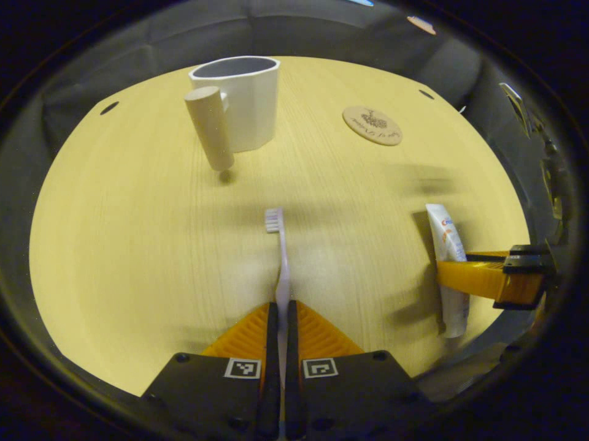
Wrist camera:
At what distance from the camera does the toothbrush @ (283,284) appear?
0.147 m
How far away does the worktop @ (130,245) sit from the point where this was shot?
0.152 m
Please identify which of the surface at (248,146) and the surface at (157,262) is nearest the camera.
the surface at (157,262)
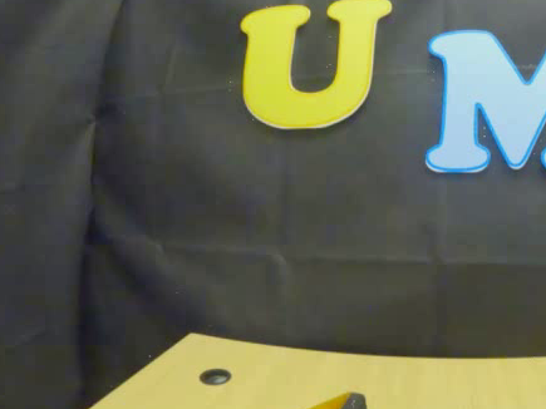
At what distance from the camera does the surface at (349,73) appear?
0.702 m
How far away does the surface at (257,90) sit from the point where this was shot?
0.769 m
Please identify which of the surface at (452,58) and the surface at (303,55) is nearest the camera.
the surface at (452,58)
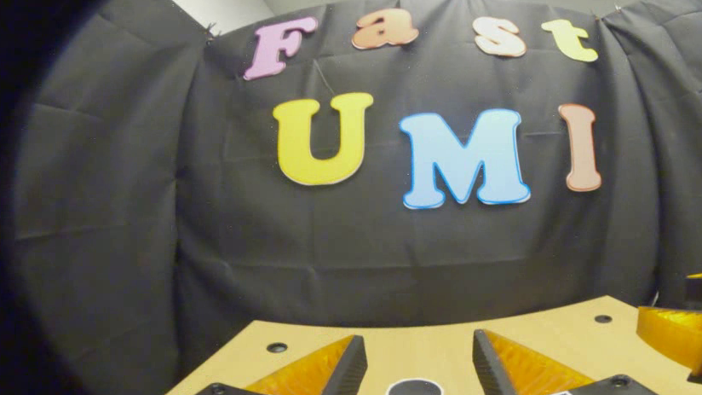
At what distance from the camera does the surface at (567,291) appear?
0.444 m
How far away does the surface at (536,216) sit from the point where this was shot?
0.466 m
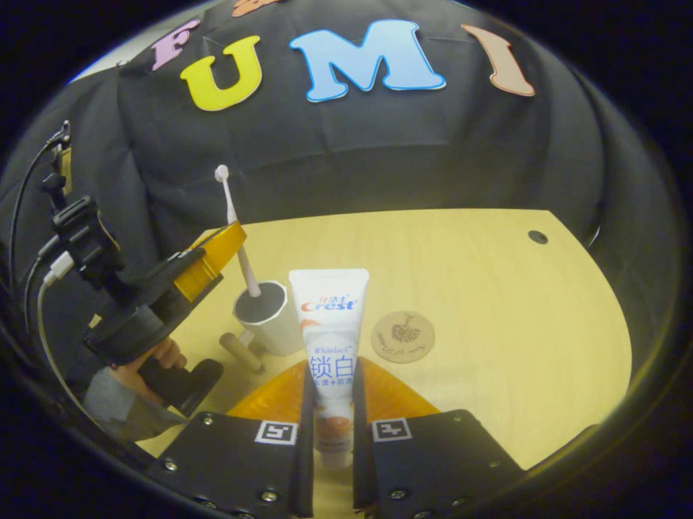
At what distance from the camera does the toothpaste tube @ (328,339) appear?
0.116 m
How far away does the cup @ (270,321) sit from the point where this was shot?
0.222 m
